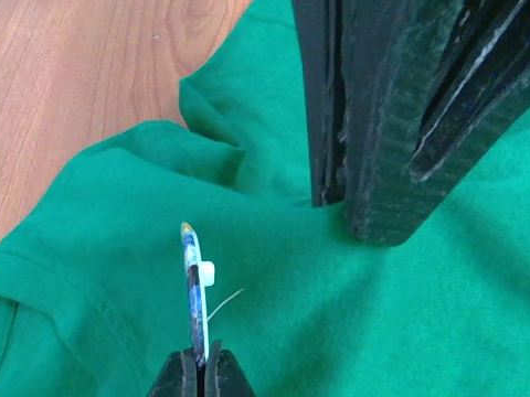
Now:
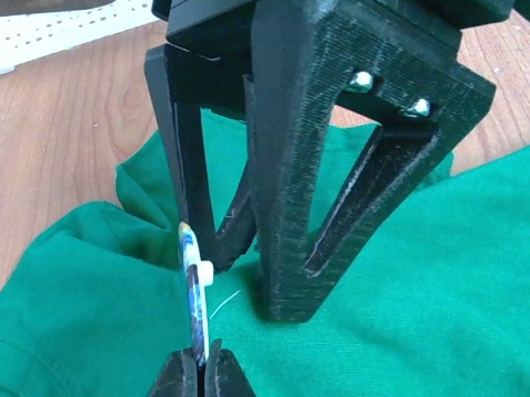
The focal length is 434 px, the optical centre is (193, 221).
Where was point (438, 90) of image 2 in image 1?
moved
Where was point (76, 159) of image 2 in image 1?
[134, 74]
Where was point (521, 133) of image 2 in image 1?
out of view
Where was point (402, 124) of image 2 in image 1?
moved
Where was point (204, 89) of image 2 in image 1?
moved
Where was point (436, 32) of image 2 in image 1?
moved
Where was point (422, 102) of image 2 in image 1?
out of view
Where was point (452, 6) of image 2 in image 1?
moved
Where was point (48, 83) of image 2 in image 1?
out of view
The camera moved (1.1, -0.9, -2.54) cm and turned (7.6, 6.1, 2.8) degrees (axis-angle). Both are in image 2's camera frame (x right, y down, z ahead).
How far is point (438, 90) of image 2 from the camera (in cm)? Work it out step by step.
In image 1: it moved, so can't triangulate
Estimated depth ≈ 9.8 cm
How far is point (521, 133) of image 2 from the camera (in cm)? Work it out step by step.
In image 1: out of view, so can't triangulate
Estimated depth ≈ 22.9 cm
